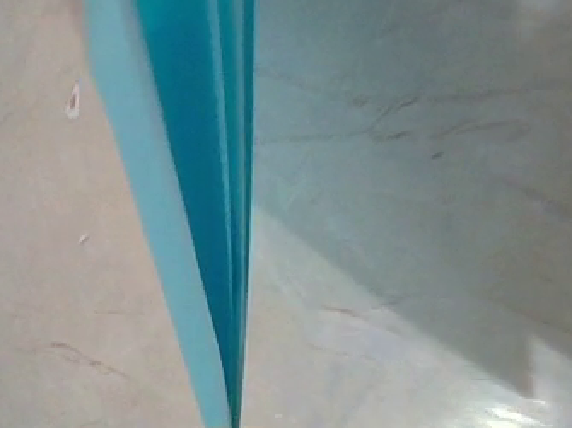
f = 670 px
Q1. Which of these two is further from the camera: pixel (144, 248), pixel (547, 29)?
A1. Looks like pixel (144, 248).

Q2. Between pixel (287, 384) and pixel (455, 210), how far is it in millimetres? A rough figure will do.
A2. 54 mm or so.

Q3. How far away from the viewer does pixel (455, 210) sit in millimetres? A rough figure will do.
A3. I'd say 114 mm.

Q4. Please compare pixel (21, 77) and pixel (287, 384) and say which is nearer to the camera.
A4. Pixel (287, 384), it seems.

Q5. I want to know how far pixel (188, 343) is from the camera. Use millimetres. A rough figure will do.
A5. 157 mm from the camera.

